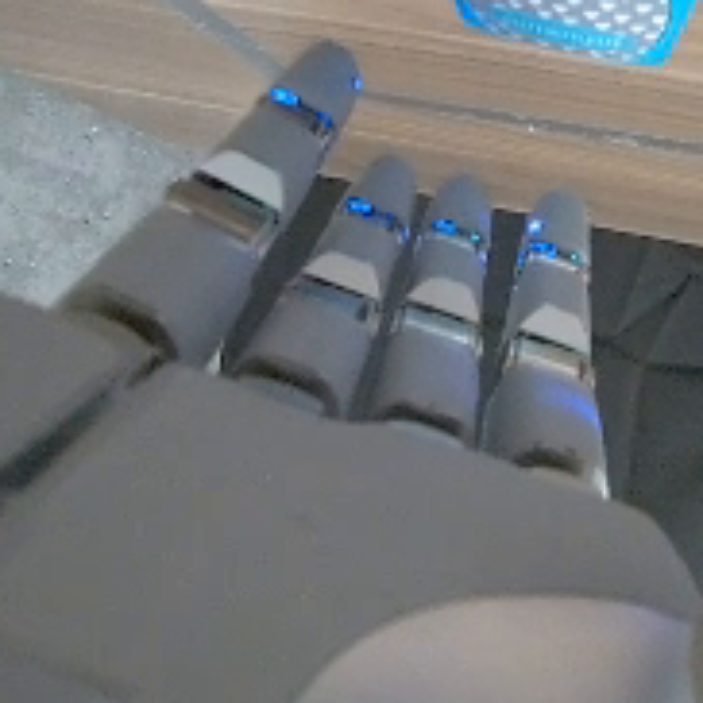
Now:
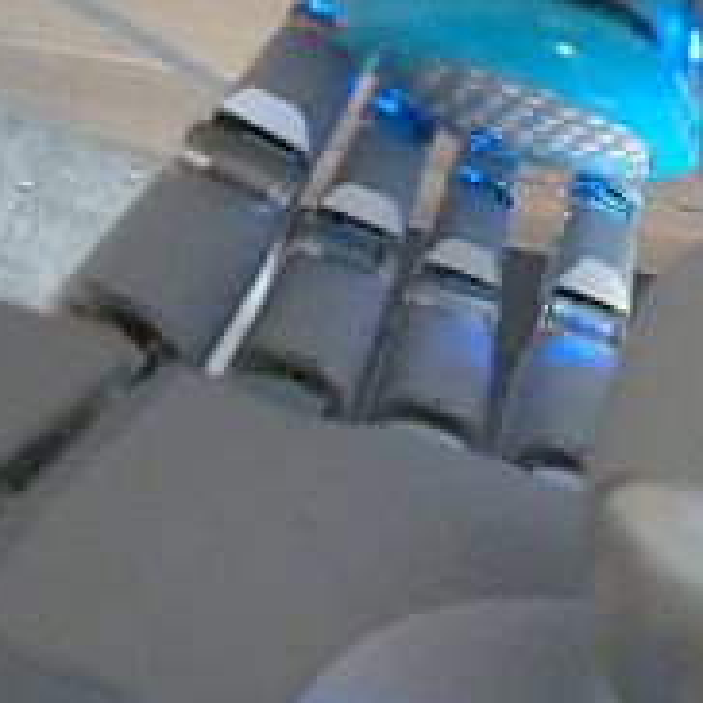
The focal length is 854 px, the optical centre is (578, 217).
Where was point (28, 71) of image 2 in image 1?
[0, 5]
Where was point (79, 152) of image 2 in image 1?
[36, 102]
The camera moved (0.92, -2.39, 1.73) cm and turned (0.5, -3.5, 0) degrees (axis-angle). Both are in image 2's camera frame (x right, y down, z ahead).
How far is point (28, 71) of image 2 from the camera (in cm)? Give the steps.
Same point in image 1: (0, 5)
Lens distortion: small, but non-square pixels can throw off triangulation
Estimated depth ≈ 37.1 cm
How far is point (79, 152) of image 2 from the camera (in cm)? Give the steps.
Same point in image 1: (36, 102)
Lens distortion: small, but non-square pixels can throw off triangulation
Estimated depth ≈ 55.0 cm
